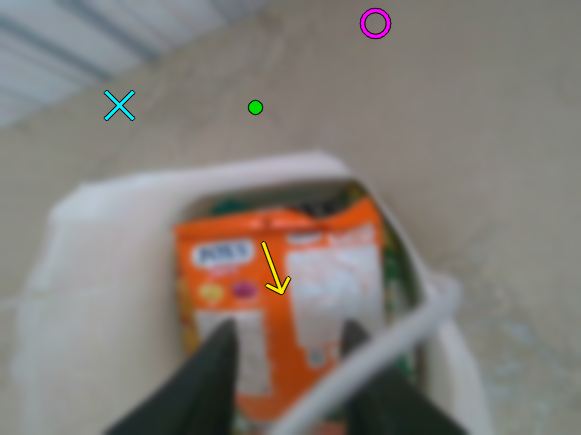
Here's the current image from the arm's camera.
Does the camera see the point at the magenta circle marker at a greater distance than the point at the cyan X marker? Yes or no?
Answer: No.
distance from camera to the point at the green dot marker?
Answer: 0.438 m.
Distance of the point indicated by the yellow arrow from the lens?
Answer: 0.228 m.
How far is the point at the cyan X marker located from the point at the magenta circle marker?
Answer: 0.363 m.
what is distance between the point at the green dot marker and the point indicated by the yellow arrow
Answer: 0.278 m.
